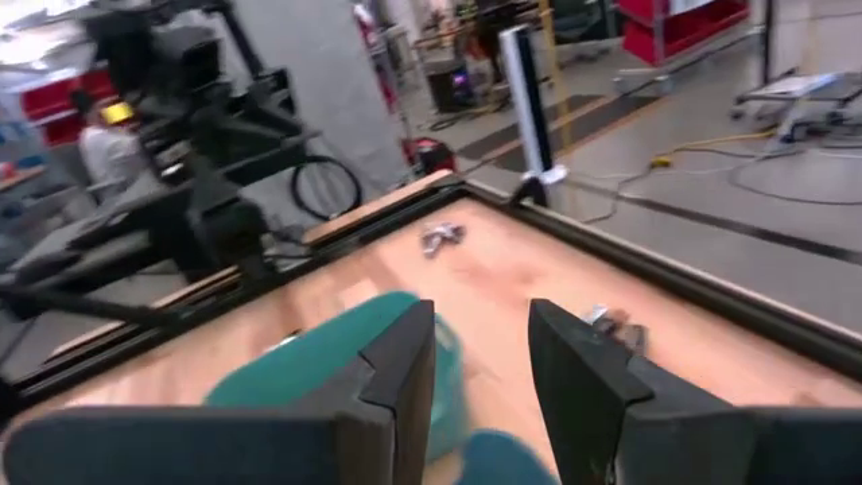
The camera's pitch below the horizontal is 27 deg.
